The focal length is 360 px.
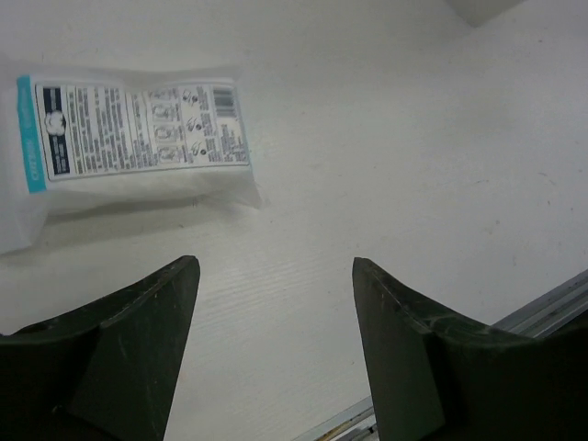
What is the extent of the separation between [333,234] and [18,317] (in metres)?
0.22

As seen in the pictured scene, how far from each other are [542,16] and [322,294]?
1.440 feet

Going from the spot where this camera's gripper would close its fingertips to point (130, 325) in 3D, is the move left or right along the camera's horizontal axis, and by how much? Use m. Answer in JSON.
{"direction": "left", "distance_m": 0.033}

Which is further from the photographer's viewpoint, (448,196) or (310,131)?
(448,196)

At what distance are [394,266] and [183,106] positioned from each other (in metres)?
0.23

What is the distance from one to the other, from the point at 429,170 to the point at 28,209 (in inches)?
12.77

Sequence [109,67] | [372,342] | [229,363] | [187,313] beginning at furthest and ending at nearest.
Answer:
1. [229,363]
2. [109,67]
3. [187,313]
4. [372,342]

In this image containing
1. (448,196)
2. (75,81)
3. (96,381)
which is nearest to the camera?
(96,381)

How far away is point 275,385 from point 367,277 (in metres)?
0.20

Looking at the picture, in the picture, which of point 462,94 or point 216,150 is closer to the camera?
point 216,150

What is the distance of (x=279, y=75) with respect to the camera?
0.930ft

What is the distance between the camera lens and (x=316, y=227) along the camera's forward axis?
297 millimetres

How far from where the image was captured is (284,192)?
285 mm

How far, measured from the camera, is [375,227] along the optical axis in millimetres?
323

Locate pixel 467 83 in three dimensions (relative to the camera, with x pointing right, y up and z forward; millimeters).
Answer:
(190, 148, 376)

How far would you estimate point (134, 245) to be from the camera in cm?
23.8

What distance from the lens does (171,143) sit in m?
0.20

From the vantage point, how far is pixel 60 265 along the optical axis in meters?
0.22

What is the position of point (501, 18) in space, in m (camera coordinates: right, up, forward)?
(0.241, 0.231, 0.401)

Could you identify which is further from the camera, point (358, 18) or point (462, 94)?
point (462, 94)

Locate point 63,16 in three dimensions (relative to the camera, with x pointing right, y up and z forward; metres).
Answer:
(-0.138, 0.129, 0.220)

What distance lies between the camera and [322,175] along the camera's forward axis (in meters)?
0.30

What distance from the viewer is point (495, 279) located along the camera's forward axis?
1.295ft

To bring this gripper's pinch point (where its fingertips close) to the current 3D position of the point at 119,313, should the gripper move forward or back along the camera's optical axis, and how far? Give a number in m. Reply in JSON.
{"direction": "back", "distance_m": 0.064}

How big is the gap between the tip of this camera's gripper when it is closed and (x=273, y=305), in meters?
0.14

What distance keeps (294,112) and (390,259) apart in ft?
0.51

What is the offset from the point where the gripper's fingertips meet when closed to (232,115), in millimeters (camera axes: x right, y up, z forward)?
(-28, 84, 74)
